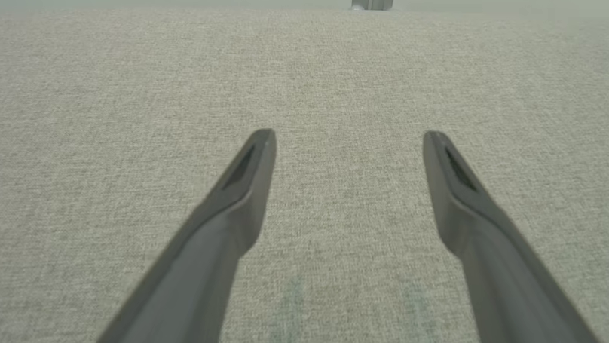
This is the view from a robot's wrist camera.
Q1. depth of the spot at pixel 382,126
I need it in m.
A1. 0.215 m.

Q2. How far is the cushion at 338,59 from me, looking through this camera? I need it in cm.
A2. 26.6 cm.

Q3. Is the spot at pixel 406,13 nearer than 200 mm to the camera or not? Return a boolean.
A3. False

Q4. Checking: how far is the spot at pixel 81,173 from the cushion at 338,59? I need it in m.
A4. 0.176 m.

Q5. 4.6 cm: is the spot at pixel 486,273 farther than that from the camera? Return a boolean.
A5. True

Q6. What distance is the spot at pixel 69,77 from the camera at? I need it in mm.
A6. 246 mm.

